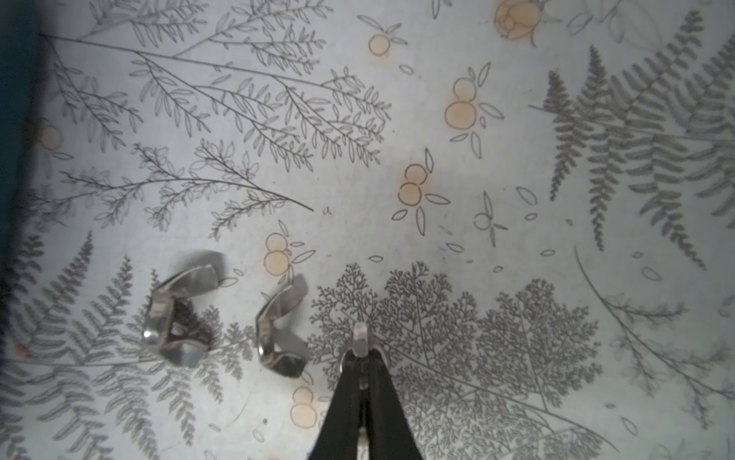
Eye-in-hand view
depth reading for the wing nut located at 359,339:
0.105 meters
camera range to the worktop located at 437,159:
0.106 meters
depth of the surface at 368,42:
0.106 meters
